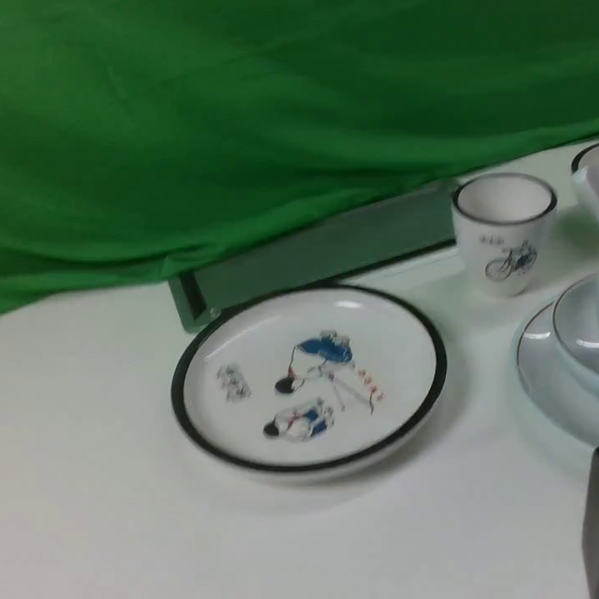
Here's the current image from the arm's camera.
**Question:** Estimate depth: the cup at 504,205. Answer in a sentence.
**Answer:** I'd say 58.8 cm.

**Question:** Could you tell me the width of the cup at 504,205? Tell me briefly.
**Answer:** About 6.8 cm, judging by the image.

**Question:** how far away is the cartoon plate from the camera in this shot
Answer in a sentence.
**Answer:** I'd say 53.6 cm.

